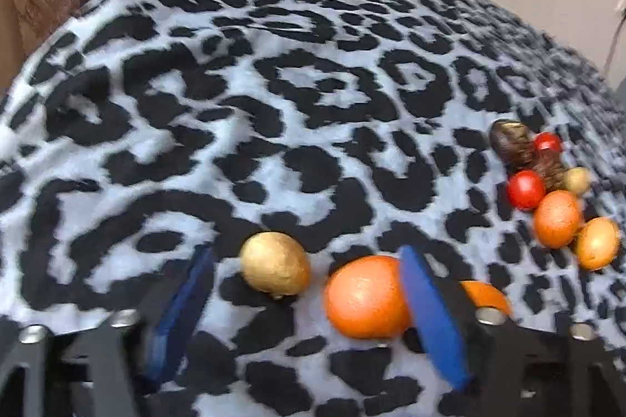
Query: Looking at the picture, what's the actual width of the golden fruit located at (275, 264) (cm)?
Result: 2.9 centimeters
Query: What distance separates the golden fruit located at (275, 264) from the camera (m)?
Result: 0.129 meters
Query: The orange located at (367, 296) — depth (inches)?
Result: 4.7 inches
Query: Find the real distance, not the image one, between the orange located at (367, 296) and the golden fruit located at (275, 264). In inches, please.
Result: 1.5 inches
